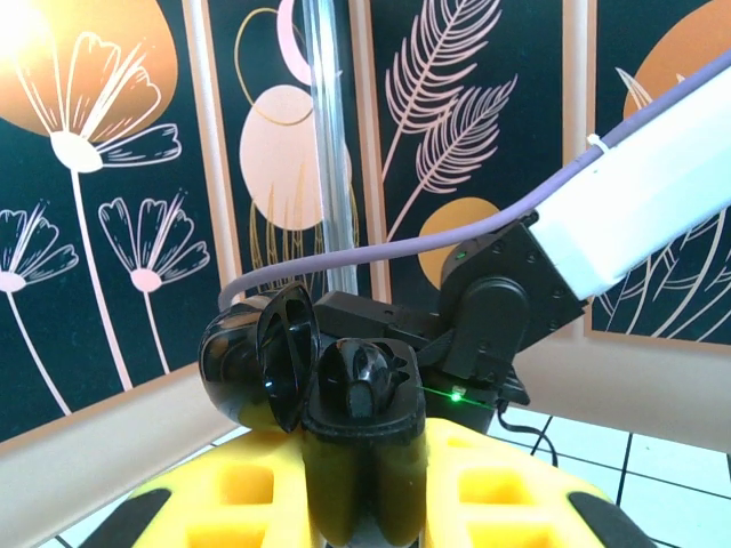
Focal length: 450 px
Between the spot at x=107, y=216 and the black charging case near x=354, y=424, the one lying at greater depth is the spot at x=107, y=216.
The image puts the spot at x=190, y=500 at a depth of 6 cm.
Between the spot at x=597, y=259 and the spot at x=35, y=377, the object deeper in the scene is the spot at x=35, y=377.
